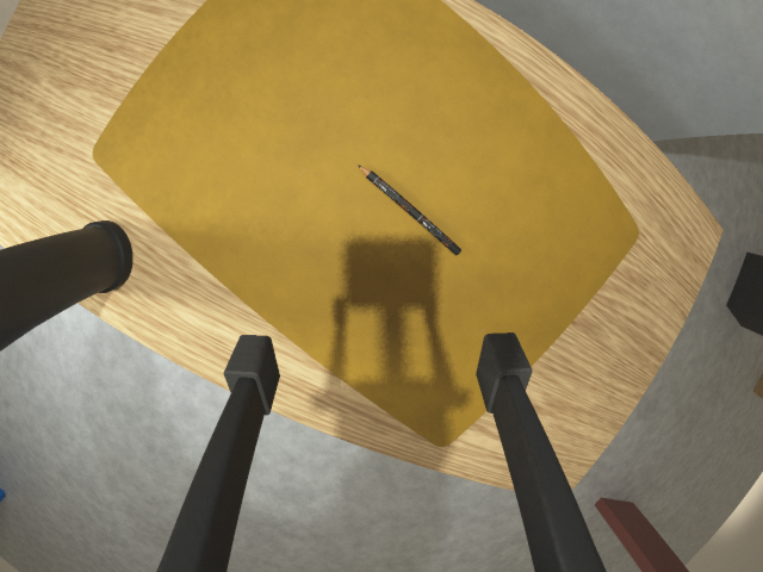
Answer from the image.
Gripper-to-point at (x=177, y=79) alignment offset, please. (Unit: centimeters) Round it. Answer in a sentence. -> Jog 23 cm to the left and 10 cm up.
How far ahead of your fingertips is the pencil, counting only the way the gripper faces in centimeters? Round it. Tell me briefly. -> Still 29 cm.
Forward distance along the gripper's pointing direction, fingertips to the point at (x=177, y=79) in centimeters? Round it. Tell me briefly. -> 33 cm along the approach axis.
Determine the axial distance between the fingertips and the point at (x=267, y=269). (Unit: centimeters) Round it. Tell me briefly. -> 27 cm in the pointing direction.
Looking at this frame, how far are the fingertips from the point at (x=324, y=350) in centimeters? Round it. Tell me briefly. -> Around 33 cm, I'd say.
